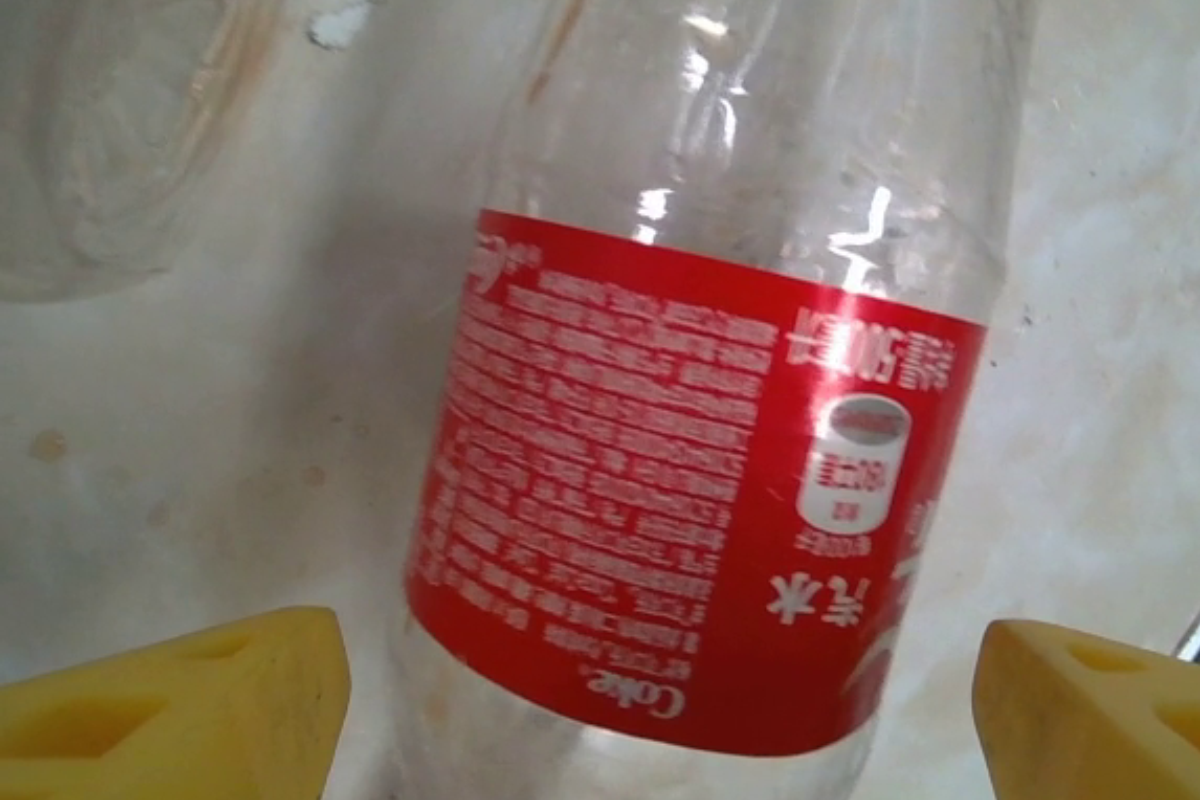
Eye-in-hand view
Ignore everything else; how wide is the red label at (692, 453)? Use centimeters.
It's about 5.2 centimeters across.
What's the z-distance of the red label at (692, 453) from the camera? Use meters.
0.074 meters.
